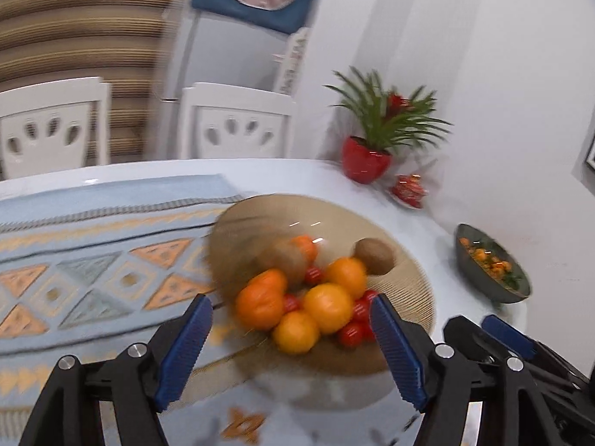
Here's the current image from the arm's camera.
Question: If the camera were centred on the large orange at (259,306) and should pan to centre the kiwi at (371,251), which pan direction would be an error, left or right?
(A) left
(B) right
Answer: (A)

Question: With x increasing rightward in the image, would sorting the list [the large orange at (259,306), the kiwi at (371,251)] by descending x leave it unchanged?
(A) no
(B) yes
Answer: (A)

Question: For someone looking through this camera's viewfinder, is the bowl at (484,283) on their left or right?
(A) right
(B) left
Answer: (A)

